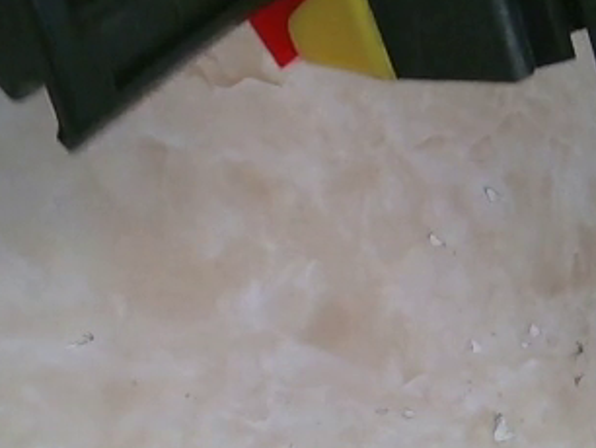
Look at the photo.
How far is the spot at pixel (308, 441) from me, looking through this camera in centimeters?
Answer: Approx. 29.7cm.
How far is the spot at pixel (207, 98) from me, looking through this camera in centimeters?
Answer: Approx. 29.3cm.
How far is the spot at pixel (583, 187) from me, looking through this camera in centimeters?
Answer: Approx. 45.0cm.
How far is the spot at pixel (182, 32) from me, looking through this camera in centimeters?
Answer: Approx. 19.5cm.
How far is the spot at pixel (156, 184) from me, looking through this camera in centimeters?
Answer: Approx. 27.3cm.
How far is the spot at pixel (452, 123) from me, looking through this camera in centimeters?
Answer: Approx. 38.4cm.
